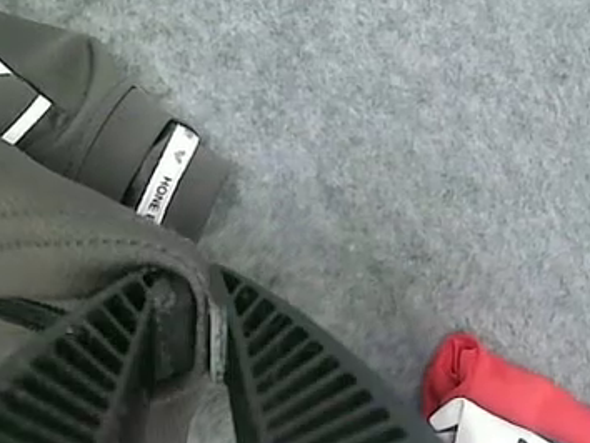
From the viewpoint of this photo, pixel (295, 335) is 5 inches away.
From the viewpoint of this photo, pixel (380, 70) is 14 inches away.
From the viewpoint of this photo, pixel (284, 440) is 4 inches away.
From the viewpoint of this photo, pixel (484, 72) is 15 inches away.
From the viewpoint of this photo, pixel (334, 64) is 14 inches away.
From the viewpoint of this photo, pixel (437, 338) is 14 inches away.
